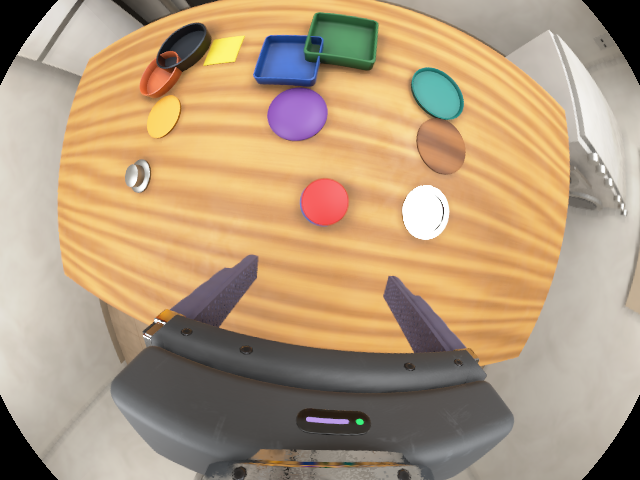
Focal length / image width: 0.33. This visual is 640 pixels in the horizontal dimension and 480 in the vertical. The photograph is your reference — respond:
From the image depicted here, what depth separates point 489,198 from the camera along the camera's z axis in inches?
12.29

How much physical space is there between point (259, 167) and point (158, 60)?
1.166ft

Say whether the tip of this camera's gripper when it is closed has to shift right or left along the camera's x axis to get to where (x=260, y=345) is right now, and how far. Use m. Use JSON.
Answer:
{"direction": "left", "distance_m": 0.023}

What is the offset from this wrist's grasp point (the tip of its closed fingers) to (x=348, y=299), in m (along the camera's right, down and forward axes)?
(0.046, 0.064, 0.146)

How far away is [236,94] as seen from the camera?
0.935 ft

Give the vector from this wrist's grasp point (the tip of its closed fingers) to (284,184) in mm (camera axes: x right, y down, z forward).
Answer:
(-56, -121, 111)

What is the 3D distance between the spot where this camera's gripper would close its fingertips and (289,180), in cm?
17.4

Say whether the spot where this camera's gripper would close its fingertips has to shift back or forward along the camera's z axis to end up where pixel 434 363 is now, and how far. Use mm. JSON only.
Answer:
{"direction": "back", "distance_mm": 140}

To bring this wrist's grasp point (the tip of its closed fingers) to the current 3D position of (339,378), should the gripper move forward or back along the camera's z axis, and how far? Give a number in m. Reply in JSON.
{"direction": "back", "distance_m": 0.148}

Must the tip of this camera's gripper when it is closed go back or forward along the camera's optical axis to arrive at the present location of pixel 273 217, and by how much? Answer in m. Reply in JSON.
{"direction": "forward", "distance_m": 0.120}

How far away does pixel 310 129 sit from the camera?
11.42 inches

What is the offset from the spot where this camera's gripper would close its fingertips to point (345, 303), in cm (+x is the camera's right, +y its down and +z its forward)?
(4.1, 7.1, 14.7)

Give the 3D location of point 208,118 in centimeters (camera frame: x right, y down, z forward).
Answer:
(-19.2, -20.9, 29.3)

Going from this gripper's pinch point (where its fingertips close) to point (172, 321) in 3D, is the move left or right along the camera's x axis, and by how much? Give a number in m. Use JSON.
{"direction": "left", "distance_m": 0.060}

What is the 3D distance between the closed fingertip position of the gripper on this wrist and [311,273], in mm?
139

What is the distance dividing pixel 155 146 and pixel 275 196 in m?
0.28

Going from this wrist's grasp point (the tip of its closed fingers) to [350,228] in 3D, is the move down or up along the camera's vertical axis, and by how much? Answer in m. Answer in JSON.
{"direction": "up", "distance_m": 0.054}

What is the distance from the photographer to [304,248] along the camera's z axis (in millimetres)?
334

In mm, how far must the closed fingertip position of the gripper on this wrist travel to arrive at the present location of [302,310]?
176

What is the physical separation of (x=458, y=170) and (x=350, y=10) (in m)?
0.38
